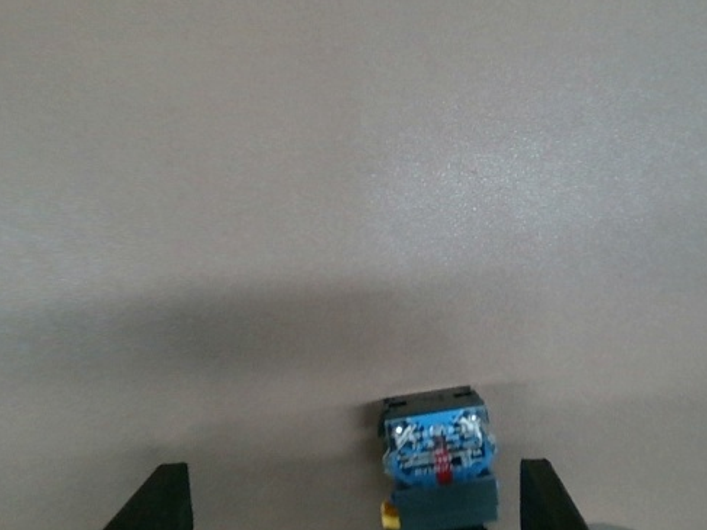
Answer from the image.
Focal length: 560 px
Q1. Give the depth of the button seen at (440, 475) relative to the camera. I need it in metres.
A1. 0.178 meters

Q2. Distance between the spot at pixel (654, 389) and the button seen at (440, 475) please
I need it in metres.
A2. 0.086 meters

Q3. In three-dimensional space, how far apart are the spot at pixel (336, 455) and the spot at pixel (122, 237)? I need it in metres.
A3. 0.111 meters

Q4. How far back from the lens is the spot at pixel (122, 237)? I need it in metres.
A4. 0.209 meters

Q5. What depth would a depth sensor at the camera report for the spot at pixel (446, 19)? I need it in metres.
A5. 0.197 meters

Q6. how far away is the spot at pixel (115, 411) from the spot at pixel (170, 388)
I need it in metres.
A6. 0.022 meters

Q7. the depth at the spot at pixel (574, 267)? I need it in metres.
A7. 0.197 meters

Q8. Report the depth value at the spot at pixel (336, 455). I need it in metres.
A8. 0.206 meters

